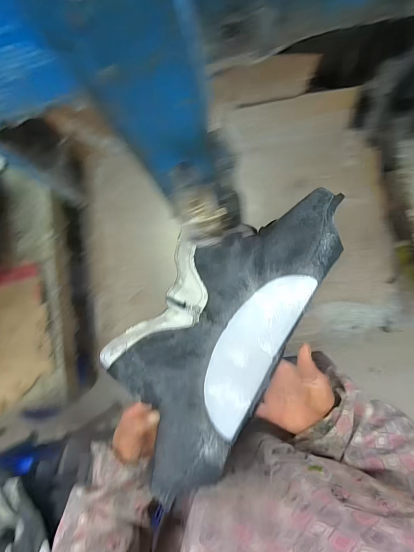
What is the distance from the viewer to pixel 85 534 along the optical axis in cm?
33.6

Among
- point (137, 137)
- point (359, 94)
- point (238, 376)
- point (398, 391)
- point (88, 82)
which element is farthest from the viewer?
point (398, 391)

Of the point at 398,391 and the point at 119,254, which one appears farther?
the point at 398,391

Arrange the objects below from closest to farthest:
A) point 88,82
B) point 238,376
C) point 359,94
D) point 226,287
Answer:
point 88,82
point 238,376
point 226,287
point 359,94

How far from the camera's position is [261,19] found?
31.9 centimetres

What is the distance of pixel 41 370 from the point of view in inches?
23.13

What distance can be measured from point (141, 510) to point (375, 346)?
1121 millimetres

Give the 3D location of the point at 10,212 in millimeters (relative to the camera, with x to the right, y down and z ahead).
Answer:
(-415, -135, 634)

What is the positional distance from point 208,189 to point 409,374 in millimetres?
1220

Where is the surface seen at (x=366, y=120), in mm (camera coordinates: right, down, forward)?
(303, -295, 568)

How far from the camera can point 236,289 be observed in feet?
1.371

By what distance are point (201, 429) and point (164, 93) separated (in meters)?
0.324

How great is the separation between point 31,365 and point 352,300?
0.658m

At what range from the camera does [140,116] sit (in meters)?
0.174

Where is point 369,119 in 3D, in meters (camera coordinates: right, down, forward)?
(0.305, -0.294, 0.561)

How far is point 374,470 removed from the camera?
318mm

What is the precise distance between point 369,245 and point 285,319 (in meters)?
0.335

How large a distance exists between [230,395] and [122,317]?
39.2 cm

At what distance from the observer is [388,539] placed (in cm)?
19.6

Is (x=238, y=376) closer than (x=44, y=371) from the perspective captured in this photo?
Yes

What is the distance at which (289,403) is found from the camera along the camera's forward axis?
0.385 metres

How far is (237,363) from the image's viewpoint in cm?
38.0

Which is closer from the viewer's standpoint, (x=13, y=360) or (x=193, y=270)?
(x=193, y=270)
